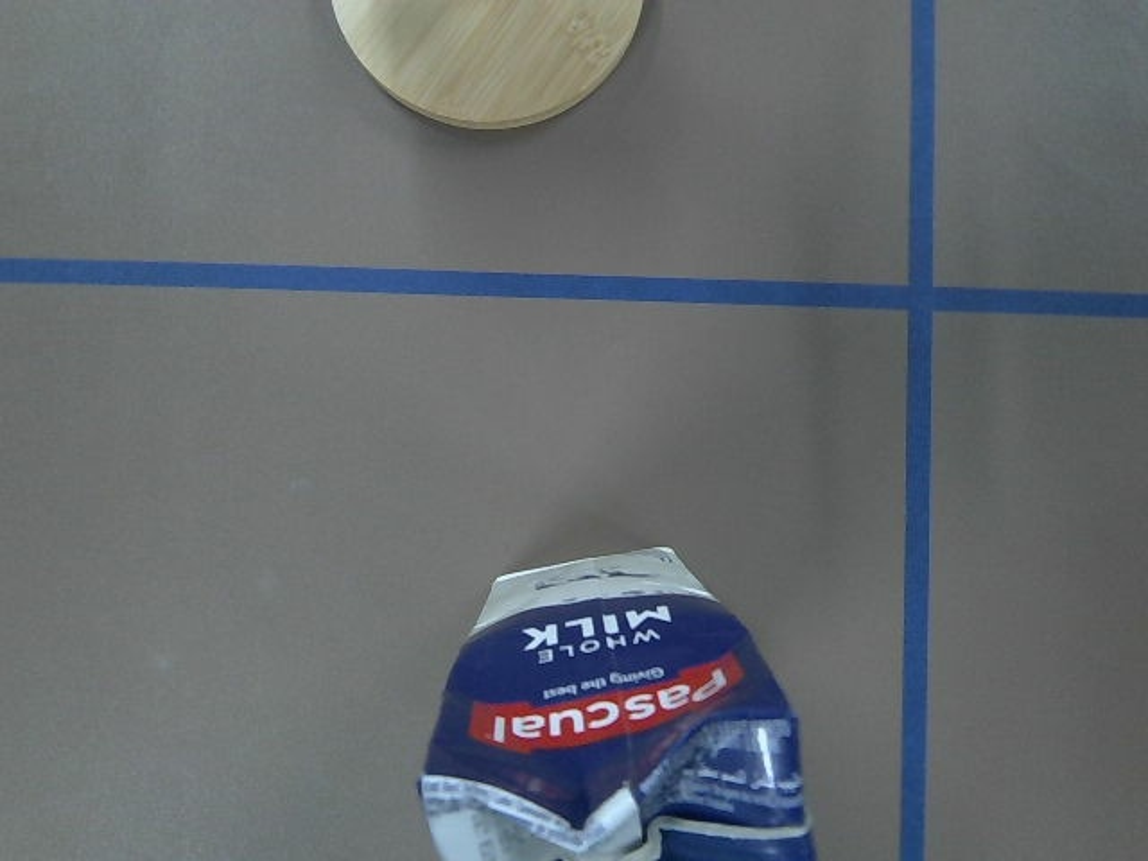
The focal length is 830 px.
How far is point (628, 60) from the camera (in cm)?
34.4
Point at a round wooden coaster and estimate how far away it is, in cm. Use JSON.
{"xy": [490, 54], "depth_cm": 33.0}
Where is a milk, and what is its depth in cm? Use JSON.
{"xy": [619, 718], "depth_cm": 17.3}
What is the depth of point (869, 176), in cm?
34.5
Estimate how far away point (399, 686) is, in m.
0.335
